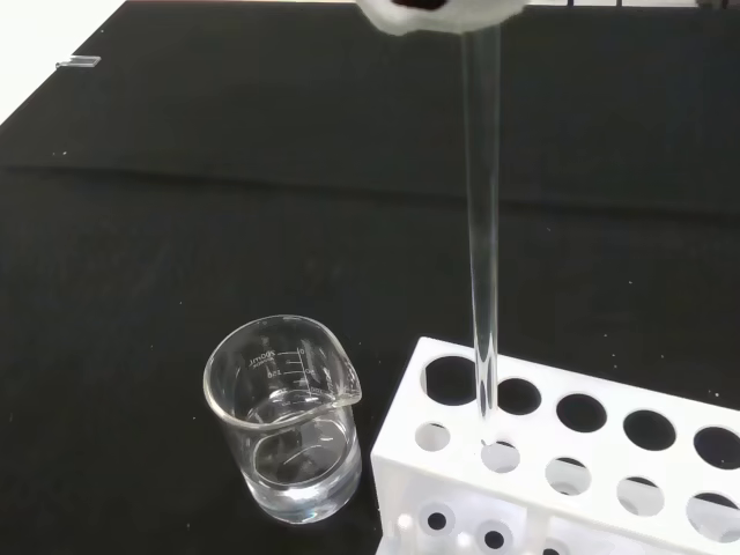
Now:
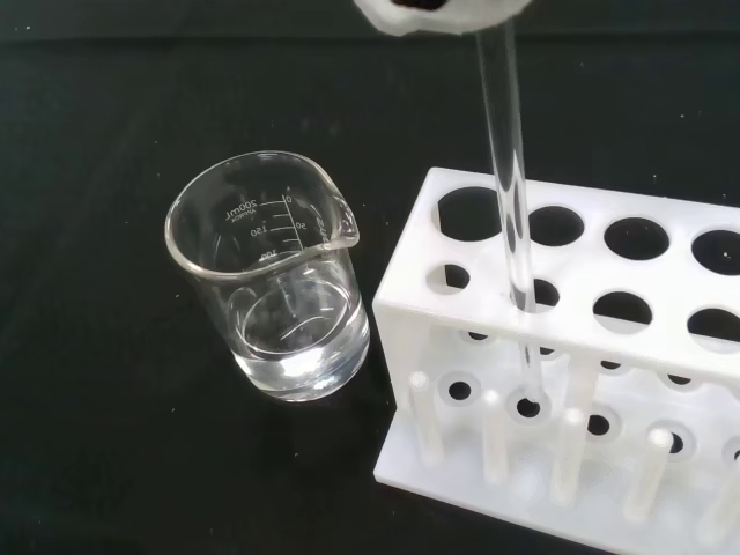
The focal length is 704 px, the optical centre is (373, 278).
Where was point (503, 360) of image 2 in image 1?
[475, 495]
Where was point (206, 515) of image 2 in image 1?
out of view
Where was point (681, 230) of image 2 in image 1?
[616, 408]
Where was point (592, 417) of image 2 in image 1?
[545, 550]
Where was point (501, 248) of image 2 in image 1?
[475, 412]
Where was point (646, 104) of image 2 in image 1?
[602, 270]
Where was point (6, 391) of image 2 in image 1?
[40, 500]
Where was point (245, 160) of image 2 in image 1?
[271, 320]
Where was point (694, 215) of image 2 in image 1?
[627, 396]
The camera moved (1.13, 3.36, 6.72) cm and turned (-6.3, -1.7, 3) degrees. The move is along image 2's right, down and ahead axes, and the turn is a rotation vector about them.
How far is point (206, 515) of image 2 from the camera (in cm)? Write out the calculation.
Same point in image 1: out of view, so can't triangulate
Estimated depth ≈ 30.2 cm
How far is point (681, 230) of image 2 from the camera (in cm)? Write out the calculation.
Same point in image 1: (616, 408)
Lens distortion: small
Without the rotation = (616, 408) rotated by (6.3, 1.7, -3) degrees = (641, 317)
Disparity in y = 317 - 230 = 87 px
Pixels from centre = 317 - 278 = 39 px
Depth = (focal length · move down - pixels from centre · move ahead) / disparity = (704 · 3.36 - 39 · 6.72) / 87 = (2365.44 - 262.08) / 87 = 2103.36 / 87 = 24.2 cm
